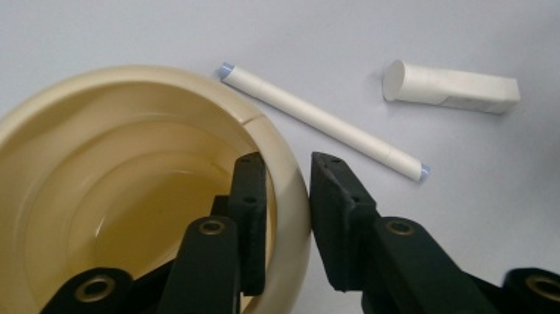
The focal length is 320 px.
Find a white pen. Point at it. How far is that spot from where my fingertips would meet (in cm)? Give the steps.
Where the fingertips would meet: pixel (294, 195), depth ≈ 11.2 cm
White pen: pixel (236, 77), depth ≈ 19.7 cm
Ahead = object depth − fingertip depth = 19.7 − 11.2 = 8.5 cm
Right of the fingertips ≈ -2.7 cm
Down from the fingertips ≈ -6.8 cm
Total distance = √(ahead² + right² + down²) = √(8.5² + (-2.7)² + (-6.8)²) = 11.2 cm
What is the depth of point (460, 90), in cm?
20.5
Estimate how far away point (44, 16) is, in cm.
20.1
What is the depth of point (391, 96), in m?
0.212
